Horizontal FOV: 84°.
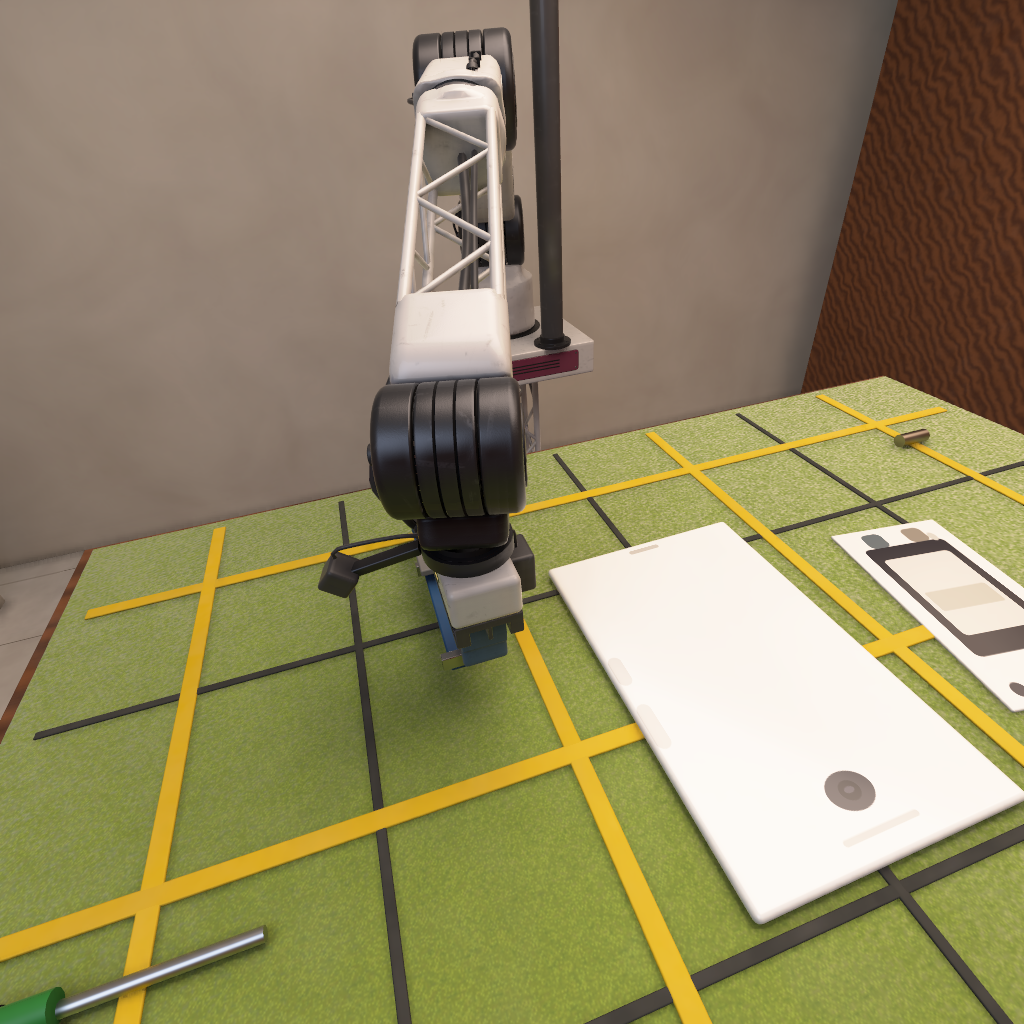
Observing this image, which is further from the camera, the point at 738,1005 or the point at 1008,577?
the point at 1008,577

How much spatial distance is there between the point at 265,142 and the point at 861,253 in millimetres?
1909

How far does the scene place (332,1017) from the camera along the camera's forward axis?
33.4cm

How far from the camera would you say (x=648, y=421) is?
2426 mm

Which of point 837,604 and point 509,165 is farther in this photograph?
point 509,165

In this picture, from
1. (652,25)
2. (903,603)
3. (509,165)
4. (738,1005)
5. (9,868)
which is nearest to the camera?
(738,1005)

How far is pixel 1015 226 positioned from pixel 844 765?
1.774 m

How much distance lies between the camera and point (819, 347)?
7.170 feet

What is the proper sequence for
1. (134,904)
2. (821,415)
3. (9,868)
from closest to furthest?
1. (134,904)
2. (9,868)
3. (821,415)

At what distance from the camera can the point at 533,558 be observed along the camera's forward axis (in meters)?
0.431

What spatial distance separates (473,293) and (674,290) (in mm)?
1972

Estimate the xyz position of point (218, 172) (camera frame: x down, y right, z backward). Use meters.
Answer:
(-0.922, -0.797, -1.527)

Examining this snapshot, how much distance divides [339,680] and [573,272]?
1.793 meters

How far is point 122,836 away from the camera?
43.0 centimetres

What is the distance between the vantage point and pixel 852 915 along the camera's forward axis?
0.356 meters

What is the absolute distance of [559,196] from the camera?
116.5 centimetres

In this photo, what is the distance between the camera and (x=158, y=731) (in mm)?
504

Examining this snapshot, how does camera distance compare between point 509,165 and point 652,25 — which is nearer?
point 509,165

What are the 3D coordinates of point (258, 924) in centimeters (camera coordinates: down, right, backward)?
(27.6, -17.0, -37.6)

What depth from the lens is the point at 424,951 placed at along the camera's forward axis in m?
0.358

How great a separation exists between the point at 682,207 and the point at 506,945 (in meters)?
2.179

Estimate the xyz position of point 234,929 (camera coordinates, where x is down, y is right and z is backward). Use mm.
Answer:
(278, -185, -375)

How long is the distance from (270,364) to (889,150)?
206.7 centimetres
